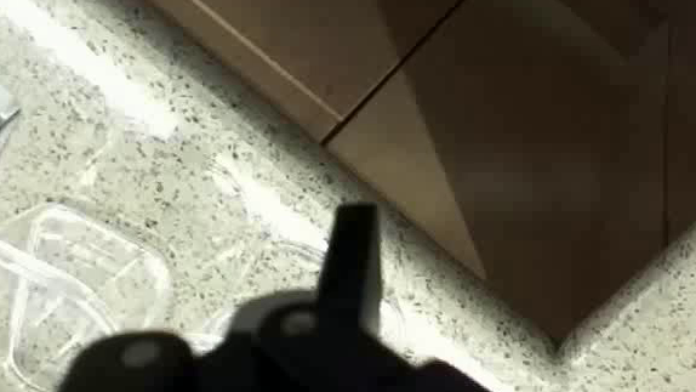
Query: How far is pixel (21, 176) from where the picture was taken, in cm? A rough figure will do. Write numbers in words.
Result: Fifty-seven centimetres.
Query: Estimate how far from the lens pixel (361, 311) is. I need it in cm. A rough figure will do. Write numbers in words.
Result: Thirteen centimetres.
Query: camera to pixel (631, 323) longer than camera to pixel (528, 255)?
Result: No.
Query: How far into the scene is pixel (169, 285), counting from the camera, in cm? A rough figure will do. Write numbers in words.
Result: Fifty-seven centimetres.
Query: If I drew a straight line from pixel (631, 323) to pixel (528, 255), how long would it be, in cm? A rough figure will do. Write numbers in words.
Result: Fifteen centimetres.
